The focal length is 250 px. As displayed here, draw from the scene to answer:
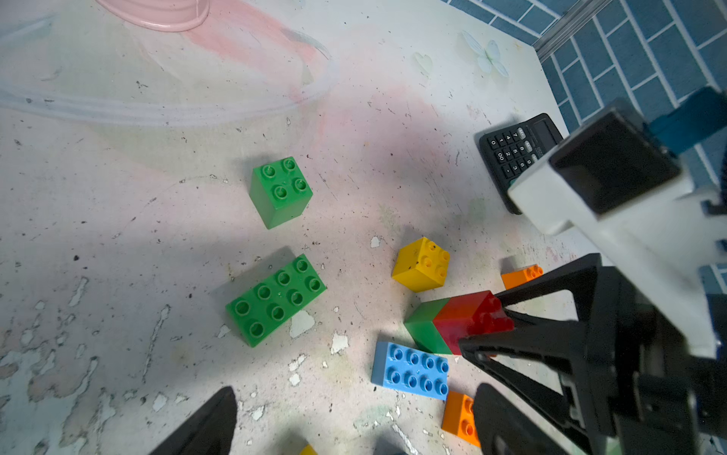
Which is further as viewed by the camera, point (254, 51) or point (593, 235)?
point (254, 51)

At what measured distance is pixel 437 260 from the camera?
22.5cm

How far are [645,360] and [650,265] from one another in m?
0.05

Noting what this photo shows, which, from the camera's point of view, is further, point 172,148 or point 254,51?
point 254,51

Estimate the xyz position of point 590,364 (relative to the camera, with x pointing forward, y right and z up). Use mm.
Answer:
(111, 104, -49)

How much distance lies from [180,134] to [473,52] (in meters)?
0.48

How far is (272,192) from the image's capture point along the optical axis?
6.95 inches

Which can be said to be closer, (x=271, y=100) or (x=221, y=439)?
(x=221, y=439)

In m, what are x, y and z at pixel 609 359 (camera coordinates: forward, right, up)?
(0.109, 0.109, -0.046)

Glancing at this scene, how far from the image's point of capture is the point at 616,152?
9.1 cm

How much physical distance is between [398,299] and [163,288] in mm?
185

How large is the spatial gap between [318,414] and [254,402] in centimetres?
4.7

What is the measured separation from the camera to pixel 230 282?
7.31 inches

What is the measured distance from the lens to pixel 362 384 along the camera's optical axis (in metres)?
0.21

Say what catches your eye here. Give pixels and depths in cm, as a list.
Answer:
- green oblong brick (275, 299): 17.7 cm

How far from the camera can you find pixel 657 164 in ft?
0.28

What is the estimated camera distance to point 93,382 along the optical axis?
0.14 meters

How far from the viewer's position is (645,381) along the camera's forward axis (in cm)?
10.2
